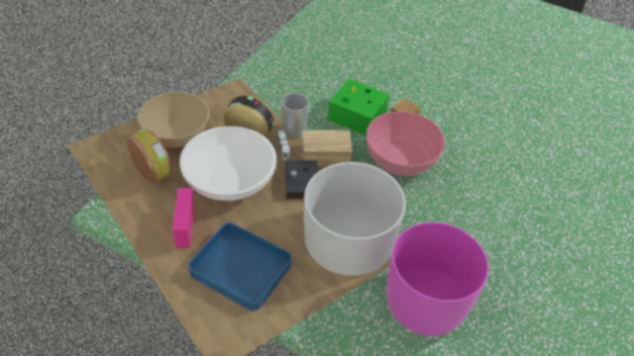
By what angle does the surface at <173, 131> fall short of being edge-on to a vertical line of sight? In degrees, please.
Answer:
90
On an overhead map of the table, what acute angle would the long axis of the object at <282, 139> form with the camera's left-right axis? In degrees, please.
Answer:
77
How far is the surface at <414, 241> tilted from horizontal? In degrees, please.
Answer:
88
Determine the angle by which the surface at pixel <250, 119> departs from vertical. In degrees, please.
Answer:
0
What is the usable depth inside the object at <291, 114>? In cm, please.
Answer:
6
